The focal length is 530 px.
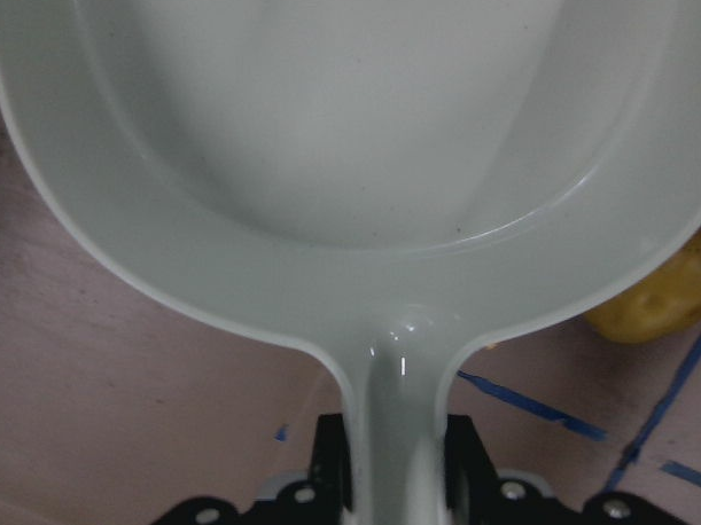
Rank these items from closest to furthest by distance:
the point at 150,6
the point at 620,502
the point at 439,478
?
the point at 620,502, the point at 439,478, the point at 150,6

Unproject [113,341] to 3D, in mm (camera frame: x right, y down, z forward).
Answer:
(-168, 56, 380)

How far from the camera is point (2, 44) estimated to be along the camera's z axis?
0.466 ft

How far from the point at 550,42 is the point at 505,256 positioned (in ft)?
0.244

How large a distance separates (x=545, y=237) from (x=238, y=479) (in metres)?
0.318

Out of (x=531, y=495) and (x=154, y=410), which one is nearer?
(x=531, y=495)

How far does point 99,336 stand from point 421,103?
0.299m

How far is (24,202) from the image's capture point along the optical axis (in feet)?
1.177

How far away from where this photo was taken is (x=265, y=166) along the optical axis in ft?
0.630

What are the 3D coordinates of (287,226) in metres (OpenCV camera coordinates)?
(-0.023, -0.013, 0.194)

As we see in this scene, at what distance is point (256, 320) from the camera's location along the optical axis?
151mm

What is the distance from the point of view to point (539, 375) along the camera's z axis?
14.85 inches

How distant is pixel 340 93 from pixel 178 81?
56 millimetres

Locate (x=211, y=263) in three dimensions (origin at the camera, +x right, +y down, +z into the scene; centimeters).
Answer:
(-4.3, 0.0, 16.5)

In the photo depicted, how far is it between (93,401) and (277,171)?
289mm

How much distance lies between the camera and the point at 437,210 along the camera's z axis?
0.195 m

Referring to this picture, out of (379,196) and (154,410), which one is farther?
(154,410)

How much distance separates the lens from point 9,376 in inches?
15.31

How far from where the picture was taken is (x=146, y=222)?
16.2 centimetres

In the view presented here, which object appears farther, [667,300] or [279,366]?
[279,366]

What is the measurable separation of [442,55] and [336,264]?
0.266 feet

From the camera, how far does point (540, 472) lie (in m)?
0.395

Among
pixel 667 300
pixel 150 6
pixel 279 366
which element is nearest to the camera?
pixel 150 6
